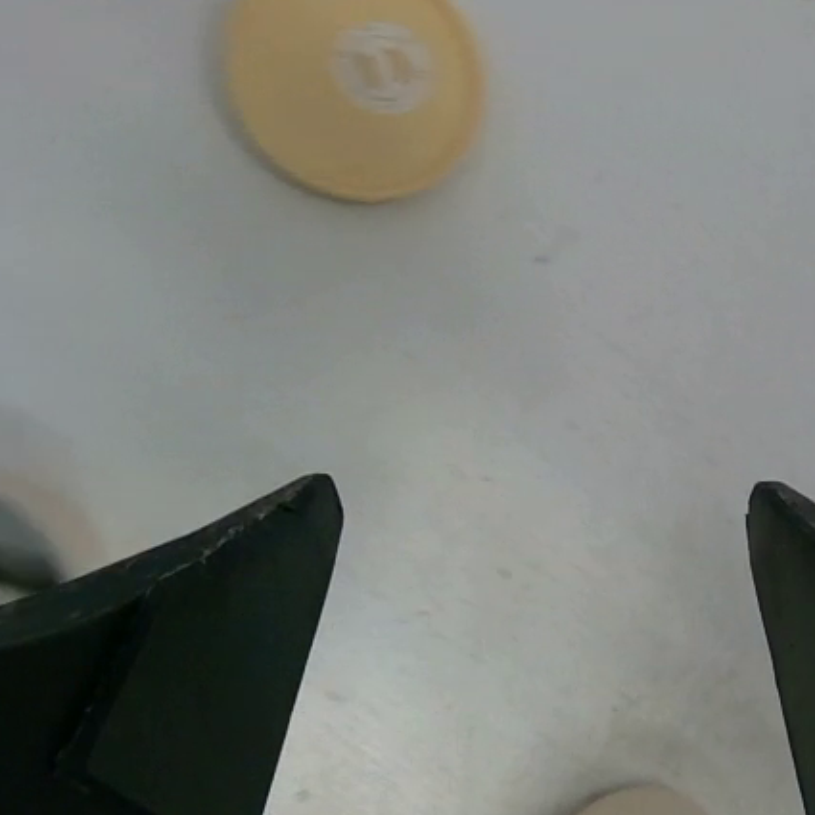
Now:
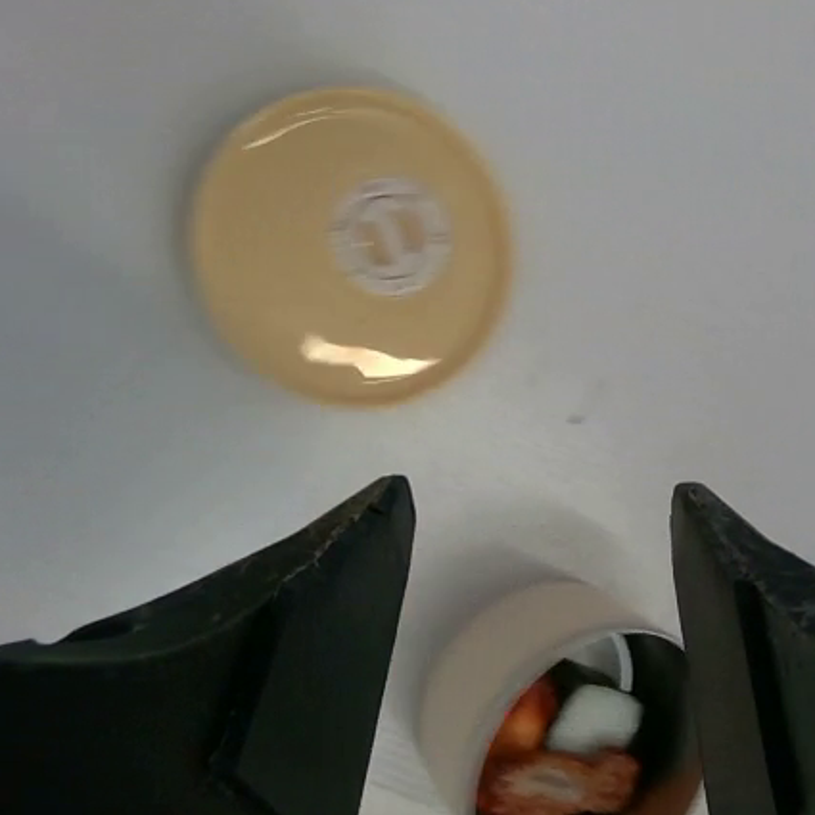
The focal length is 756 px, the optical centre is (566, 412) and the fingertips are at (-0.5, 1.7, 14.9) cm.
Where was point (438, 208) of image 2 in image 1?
[424, 52]
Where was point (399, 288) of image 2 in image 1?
[384, 108]
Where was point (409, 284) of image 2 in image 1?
[392, 106]
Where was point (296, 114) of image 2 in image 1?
out of view
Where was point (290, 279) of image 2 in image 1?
[289, 87]
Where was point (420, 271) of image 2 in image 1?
[403, 98]
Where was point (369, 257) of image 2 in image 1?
[362, 80]
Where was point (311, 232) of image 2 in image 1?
[318, 54]
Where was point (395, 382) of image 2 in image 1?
[371, 185]
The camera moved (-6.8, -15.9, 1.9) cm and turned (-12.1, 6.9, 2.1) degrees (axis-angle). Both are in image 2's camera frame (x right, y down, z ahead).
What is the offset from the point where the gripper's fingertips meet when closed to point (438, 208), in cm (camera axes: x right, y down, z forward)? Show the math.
Match in image 1: (424, 52)
Lens distortion: small
Corrected for the turn = (424, 52) rotated by (12.1, -6.9, -2.1) degrees = (280, -179)
Disparity in y = -179 - 208 = -387 px
Pixels from centre = -179 - 412 = -591 px
Depth = (focal length * move down - pixels from centre * move ahead) / disparity = (756 * (-15.9) - (-591) * 1.9) / (-387) = (-12020.4 - (-1122.9)) / (-387) = -10897.5 / (-387) = 28.2 cm
Right of the camera = (x - centre x) * depth / focal length = (438 - 566) * 28.2 / 756 = -4.8 cm
Down from the camera = (y - centre y) * depth / focal length = (208 - 412) * 28.2 / 756 = -7.6 cm
Offset = (right, down, depth) - fingertips = (-4.8, -7.6, 28.2) - (-0.5, 1.7, 14.9) = (-4.3, -9.3, 13.3) cm
Would the fingertips close on that exact spot? no
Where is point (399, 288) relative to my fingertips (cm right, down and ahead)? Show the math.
Match in image 1: (384, 108)
Lens distortion: small
Corrected for the turn = (384, 108) rotated by (12.1, -6.9, -2.1) degrees = (239, -106)
Disparity in y = -106 - 288 = -394 px
Pixels from centre = -106 - 412 = -518 px
Depth = (focal length * move down - pixels from centre * move ahead) / disparity = (756 * (-15.9) - (-518) * 1.9) / (-394) = (-12020.4 - (-984.2)) / (-394) = -11036.2 / (-394) = 28.0 cm
Right of the camera = (x - centre x) * depth / focal length = (399 - 566) * 28.0 / 756 = -6.2 cm
Down from the camera = (y - centre y) * depth / focal length = (288 - 412) * 28.0 / 756 = -4.6 cm
Offset = (right, down, depth) - fingertips = (-6.2, -4.6, 28.0) - (-0.5, 1.7, 14.9) = (-5.7, -6.3, 13.1) cm
Would the fingertips close on that exact spot? no
